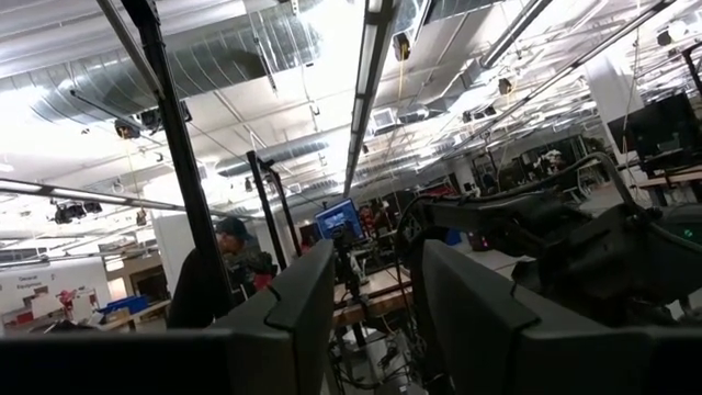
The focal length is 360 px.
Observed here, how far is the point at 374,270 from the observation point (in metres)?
2.988

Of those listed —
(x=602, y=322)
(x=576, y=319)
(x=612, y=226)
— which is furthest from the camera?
(x=602, y=322)

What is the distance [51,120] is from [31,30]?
976 mm

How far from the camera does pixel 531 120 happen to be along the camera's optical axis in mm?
5407

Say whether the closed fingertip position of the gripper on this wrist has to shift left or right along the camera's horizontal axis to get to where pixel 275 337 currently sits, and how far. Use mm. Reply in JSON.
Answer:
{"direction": "left", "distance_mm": 21}

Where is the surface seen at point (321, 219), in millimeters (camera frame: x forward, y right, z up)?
(3506, -269, -253)

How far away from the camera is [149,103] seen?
8.960 ft

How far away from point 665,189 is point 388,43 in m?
2.962

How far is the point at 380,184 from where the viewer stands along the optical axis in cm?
574.3

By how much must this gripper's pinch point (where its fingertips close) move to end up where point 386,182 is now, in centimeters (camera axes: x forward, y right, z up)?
(563.7, 59.1, 20.4)

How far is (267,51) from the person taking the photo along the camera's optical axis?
2600 mm

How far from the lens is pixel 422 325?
65.6cm

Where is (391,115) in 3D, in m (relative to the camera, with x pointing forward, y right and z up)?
(5.520, 0.647, 1.215)

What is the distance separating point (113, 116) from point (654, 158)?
4.837 metres

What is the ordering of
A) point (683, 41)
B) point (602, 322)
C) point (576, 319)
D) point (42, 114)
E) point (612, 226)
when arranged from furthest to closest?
1. point (683, 41)
2. point (42, 114)
3. point (602, 322)
4. point (612, 226)
5. point (576, 319)

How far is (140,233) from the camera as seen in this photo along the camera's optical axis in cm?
532.6

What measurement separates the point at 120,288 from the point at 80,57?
406.0 cm

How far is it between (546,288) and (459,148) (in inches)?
223.20

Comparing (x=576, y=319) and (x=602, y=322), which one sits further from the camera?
(x=602, y=322)

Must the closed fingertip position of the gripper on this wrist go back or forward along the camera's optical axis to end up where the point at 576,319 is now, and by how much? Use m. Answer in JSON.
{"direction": "back", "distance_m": 0.048}

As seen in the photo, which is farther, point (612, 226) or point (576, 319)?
point (612, 226)

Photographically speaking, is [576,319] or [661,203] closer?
[576,319]

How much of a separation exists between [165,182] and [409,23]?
406.6cm

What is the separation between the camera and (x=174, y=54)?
248.8cm

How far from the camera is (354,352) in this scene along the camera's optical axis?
3.101 meters

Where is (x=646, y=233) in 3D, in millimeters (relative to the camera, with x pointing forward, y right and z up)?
(276, 232, -31)

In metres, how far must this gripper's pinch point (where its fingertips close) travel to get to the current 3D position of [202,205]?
0.693
